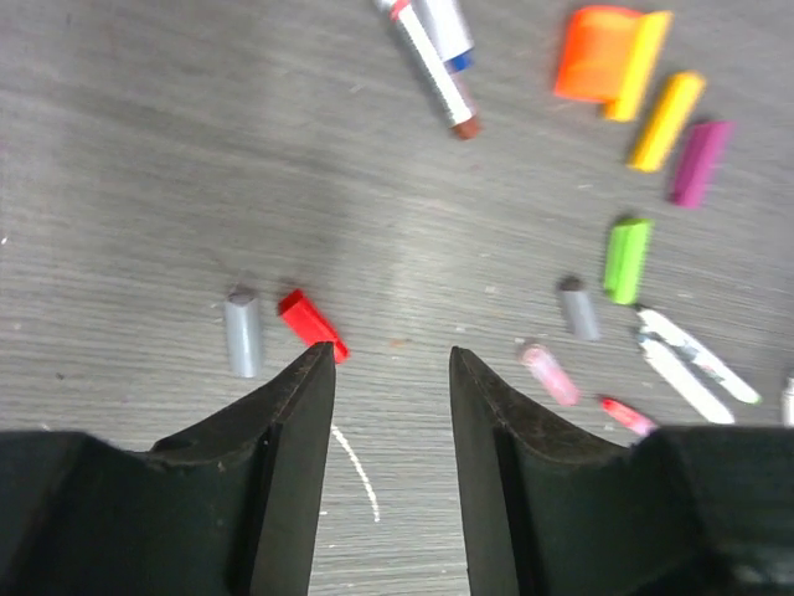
What is the projected distance from the fingertips to the orange cap along the approach direction? Tell me briefly.
Approx. 11.3 centimetres.

How far apart sideways are the gripper tips and the orange cap, and in what direction? Tell me briefly.
Roughly 8.0 centimetres right for the orange cap.

